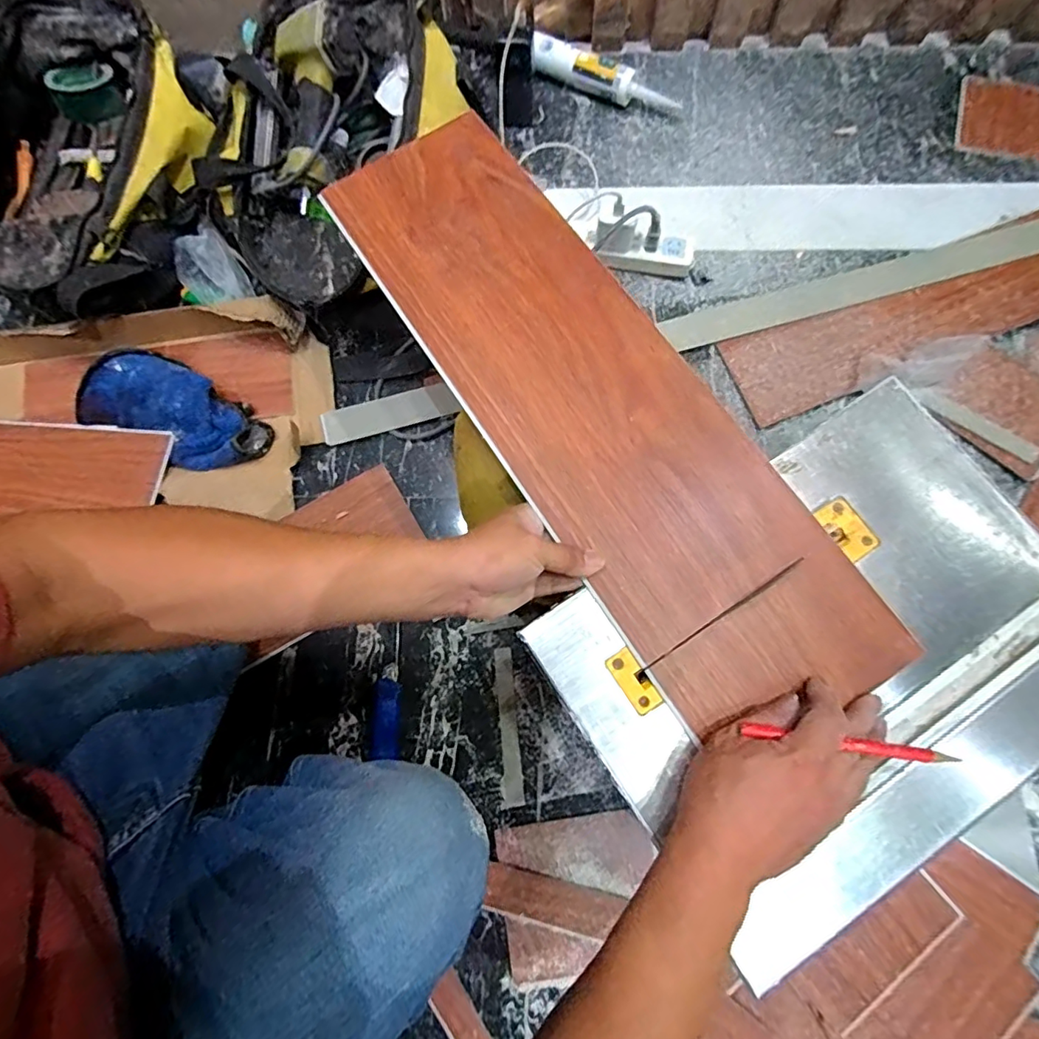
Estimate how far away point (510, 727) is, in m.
0.673
